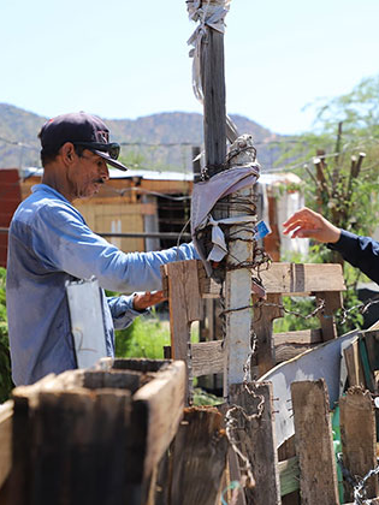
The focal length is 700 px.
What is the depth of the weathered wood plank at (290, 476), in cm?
278.1
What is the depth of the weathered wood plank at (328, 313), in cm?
367.2
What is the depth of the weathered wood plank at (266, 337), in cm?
328.1
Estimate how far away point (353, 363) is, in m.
3.293
